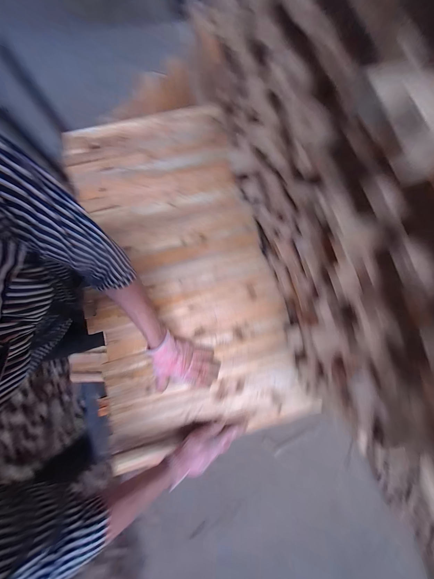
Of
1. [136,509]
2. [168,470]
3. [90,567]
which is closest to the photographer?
[136,509]

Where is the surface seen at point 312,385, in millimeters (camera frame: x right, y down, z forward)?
(239, 240, 489)

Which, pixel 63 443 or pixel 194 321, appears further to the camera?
pixel 63 443

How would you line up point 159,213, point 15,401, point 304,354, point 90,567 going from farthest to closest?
point 90,567 > point 15,401 > point 159,213 > point 304,354

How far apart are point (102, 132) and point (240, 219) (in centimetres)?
52.5

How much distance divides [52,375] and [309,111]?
1876mm

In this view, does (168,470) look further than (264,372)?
No

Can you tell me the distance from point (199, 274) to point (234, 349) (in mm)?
221

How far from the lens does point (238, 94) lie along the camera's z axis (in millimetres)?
499

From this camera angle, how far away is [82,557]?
267mm

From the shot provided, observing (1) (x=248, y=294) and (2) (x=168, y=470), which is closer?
(2) (x=168, y=470)

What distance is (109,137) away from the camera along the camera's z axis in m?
0.618

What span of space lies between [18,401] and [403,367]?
1630 mm

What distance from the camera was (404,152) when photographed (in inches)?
6.23

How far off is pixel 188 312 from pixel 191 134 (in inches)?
22.96

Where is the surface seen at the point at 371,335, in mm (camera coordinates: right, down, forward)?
(204, 61, 258)

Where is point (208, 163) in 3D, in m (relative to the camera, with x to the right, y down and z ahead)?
(-0.026, -0.396, 0.615)

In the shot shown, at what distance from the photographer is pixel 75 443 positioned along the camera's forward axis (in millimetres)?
1285

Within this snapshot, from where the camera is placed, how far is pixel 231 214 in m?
0.578

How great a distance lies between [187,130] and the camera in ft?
2.109

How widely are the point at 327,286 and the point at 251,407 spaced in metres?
0.355

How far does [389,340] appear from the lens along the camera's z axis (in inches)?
9.76

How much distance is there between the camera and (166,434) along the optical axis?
477 mm
